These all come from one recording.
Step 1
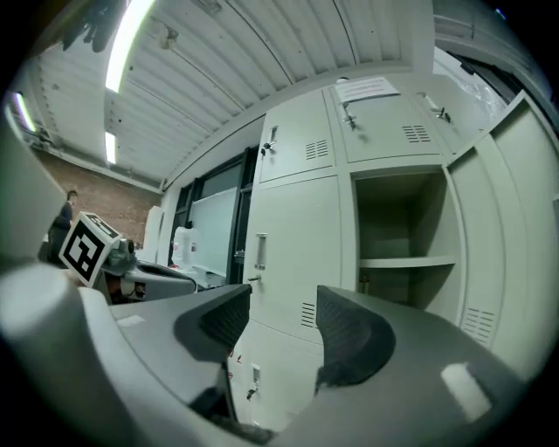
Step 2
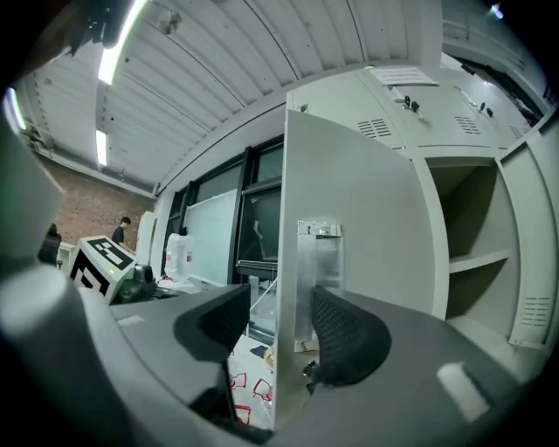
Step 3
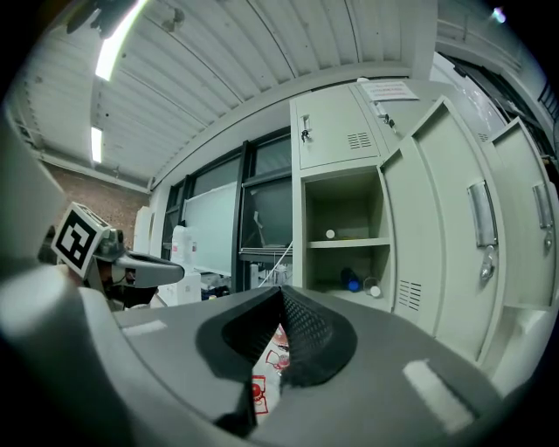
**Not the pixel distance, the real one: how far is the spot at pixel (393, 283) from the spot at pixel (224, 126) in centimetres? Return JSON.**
{"estimate_cm": 219}

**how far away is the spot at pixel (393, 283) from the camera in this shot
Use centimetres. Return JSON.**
{"estimate_cm": 25}

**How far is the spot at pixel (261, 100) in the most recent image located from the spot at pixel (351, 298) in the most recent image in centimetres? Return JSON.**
{"estimate_cm": 197}

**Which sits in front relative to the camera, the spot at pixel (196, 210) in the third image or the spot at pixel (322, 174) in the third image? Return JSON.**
{"estimate": "spot at pixel (322, 174) in the third image"}

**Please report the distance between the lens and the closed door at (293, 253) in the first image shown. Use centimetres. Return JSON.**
{"estimate_cm": 32}

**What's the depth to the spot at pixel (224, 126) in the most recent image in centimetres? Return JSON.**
{"estimate_cm": 149}

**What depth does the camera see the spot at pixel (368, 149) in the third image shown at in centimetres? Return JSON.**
{"estimate_cm": 33}

